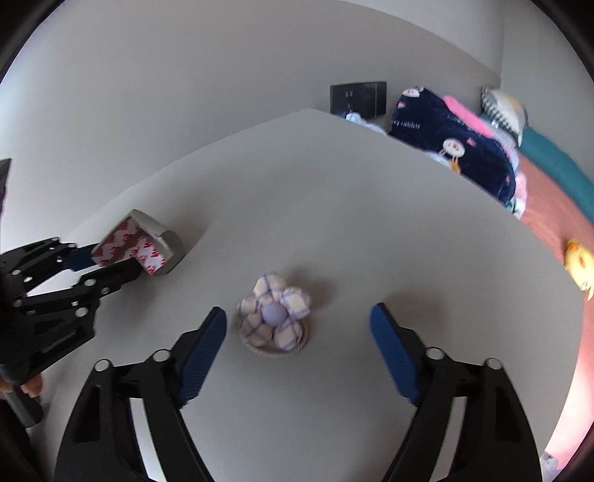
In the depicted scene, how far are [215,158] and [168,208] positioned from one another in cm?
9.2

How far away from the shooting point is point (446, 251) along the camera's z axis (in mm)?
143

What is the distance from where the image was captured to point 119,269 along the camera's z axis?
127 mm

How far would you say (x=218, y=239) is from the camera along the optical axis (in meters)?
0.166

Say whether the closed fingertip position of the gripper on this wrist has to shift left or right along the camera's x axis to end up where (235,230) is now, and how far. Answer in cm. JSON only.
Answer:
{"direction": "left", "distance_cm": 4.9}

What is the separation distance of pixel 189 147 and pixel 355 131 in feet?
0.744

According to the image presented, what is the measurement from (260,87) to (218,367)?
13.29 inches

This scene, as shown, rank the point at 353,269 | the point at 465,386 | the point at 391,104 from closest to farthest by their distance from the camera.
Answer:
the point at 465,386 < the point at 353,269 < the point at 391,104

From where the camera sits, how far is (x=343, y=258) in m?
0.148

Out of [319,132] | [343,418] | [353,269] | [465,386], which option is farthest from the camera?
[319,132]

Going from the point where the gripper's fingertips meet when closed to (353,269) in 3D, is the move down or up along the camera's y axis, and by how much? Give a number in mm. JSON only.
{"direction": "up", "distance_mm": 24}

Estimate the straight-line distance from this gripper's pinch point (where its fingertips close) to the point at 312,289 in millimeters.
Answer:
16

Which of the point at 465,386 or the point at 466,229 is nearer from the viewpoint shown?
the point at 465,386

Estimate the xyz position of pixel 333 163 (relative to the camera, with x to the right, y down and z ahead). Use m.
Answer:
(0.037, -0.089, 0.220)

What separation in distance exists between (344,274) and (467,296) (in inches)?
3.51

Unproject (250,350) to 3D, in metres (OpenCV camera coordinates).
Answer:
(-0.026, 0.055, 0.115)

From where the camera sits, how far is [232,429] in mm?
86

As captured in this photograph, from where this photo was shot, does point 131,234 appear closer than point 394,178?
Yes

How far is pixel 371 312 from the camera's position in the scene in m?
0.111

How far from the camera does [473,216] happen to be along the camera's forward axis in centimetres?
16.3

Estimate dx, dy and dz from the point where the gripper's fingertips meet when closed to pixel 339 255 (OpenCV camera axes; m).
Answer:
(0.027, -0.033, 0.020)

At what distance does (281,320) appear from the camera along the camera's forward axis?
0.361 ft

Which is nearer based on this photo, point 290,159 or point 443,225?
point 443,225

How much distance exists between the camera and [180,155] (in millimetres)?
263

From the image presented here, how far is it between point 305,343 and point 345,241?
0.075m

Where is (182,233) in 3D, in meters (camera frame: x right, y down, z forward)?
(-0.096, -0.014, 0.174)

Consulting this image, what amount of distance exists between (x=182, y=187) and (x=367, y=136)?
0.233 metres
